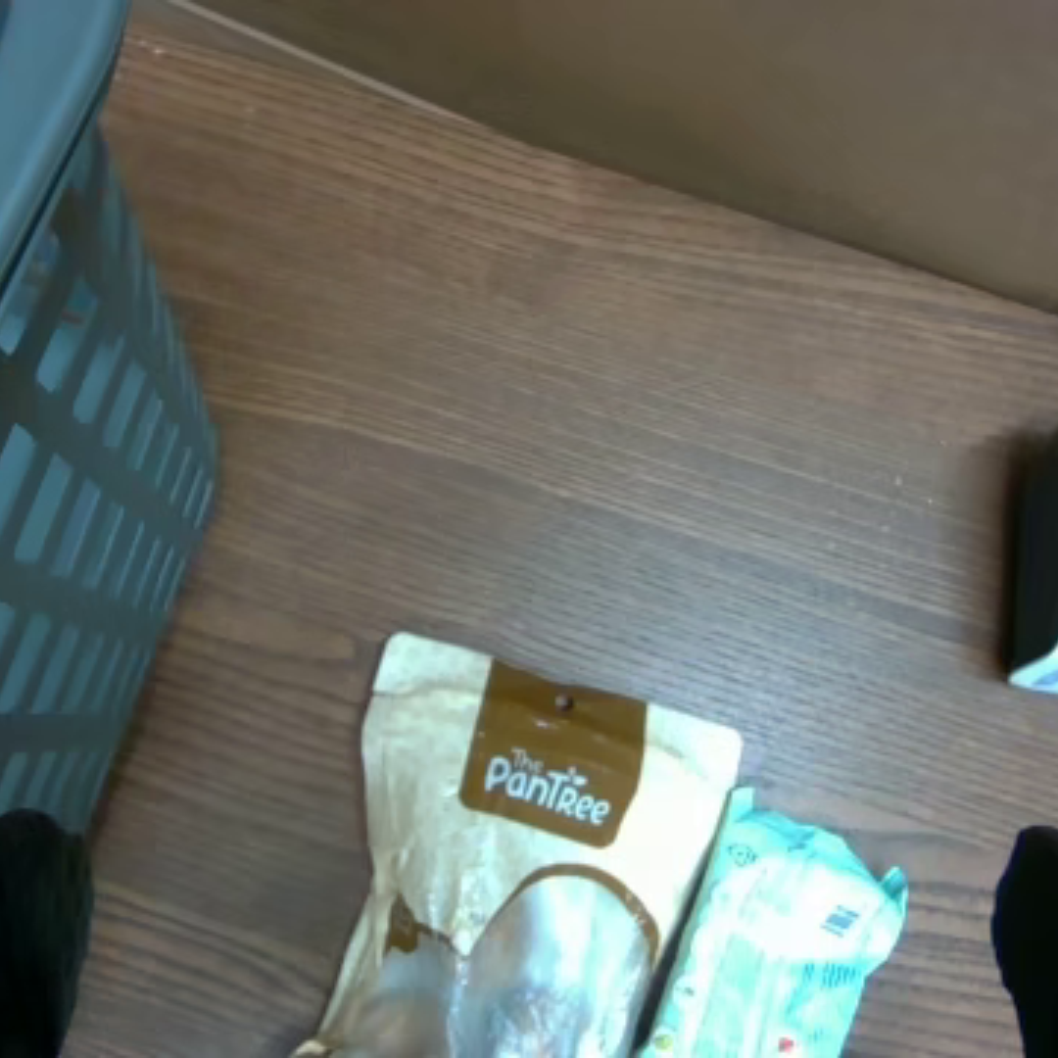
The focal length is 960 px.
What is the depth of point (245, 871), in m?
0.39
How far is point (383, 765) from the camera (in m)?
0.37
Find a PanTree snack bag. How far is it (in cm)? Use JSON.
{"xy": [548, 783], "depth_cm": 36.8}
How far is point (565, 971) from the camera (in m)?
0.36
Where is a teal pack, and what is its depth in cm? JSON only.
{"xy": [797, 921], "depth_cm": 37.3}
